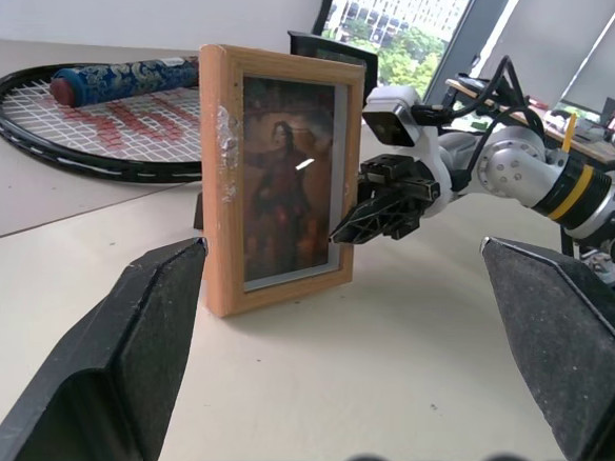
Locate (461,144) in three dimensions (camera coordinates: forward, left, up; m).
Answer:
(0.362, -0.135, 0.076)

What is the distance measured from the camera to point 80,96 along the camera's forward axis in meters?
0.435

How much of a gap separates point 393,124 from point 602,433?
0.276 metres

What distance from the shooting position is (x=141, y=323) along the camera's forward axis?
0.220ft

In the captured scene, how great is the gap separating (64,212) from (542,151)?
15.14 inches

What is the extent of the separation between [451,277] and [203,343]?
9.61 inches

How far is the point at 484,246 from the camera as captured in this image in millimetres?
105

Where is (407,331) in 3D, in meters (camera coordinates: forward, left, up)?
(0.315, -0.076, -0.077)

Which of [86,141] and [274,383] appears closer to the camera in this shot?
[274,383]

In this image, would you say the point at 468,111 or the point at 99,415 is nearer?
the point at 99,415

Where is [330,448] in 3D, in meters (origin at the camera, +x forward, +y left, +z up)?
(0.223, -0.012, -0.119)

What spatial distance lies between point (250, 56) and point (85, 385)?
0.216 meters

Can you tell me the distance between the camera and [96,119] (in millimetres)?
446

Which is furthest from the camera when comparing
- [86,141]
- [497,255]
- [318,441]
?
[86,141]

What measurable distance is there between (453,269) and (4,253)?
1.204 ft

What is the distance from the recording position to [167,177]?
0.371 m

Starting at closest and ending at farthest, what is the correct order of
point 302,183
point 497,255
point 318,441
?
1. point 497,255
2. point 318,441
3. point 302,183

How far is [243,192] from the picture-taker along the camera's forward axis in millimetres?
261

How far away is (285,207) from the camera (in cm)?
28.8

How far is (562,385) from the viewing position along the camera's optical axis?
72 millimetres

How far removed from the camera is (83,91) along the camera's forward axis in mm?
434

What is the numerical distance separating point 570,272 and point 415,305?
275 millimetres
